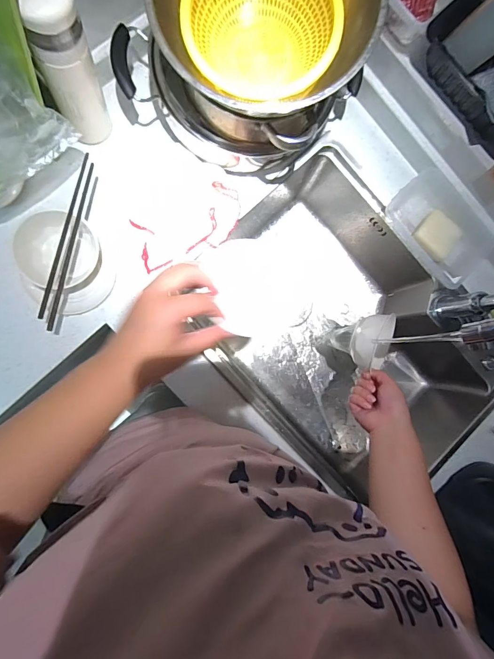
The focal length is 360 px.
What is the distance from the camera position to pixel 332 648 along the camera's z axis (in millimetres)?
183

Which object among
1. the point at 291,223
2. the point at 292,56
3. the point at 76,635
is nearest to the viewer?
the point at 76,635

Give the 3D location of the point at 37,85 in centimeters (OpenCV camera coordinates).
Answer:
(-24.8, -28.9, 45.3)

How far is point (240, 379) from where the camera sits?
621 millimetres

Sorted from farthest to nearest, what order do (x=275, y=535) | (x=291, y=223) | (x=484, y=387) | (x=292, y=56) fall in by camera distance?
(x=291, y=223) → (x=484, y=387) → (x=292, y=56) → (x=275, y=535)

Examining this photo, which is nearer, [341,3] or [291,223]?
[341,3]

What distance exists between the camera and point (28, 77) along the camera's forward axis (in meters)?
0.442

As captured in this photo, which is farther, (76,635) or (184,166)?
(184,166)

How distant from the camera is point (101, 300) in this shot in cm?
59.1

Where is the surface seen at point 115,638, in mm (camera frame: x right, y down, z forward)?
(-59, 139, 164)

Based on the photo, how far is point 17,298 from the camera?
581mm

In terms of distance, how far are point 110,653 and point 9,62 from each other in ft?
1.807

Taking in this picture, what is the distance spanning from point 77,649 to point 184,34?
568 millimetres

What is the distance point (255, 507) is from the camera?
10.36 inches

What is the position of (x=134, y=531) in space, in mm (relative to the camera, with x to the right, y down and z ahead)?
(-64, 116, 210)

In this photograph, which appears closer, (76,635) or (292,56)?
(76,635)

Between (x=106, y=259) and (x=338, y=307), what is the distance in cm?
51.3

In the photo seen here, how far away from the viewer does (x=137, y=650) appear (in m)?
0.164

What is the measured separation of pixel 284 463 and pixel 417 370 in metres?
0.597

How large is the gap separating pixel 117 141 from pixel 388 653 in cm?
70.1

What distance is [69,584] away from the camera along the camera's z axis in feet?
0.574

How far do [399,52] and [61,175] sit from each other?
0.565m

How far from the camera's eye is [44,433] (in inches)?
13.16
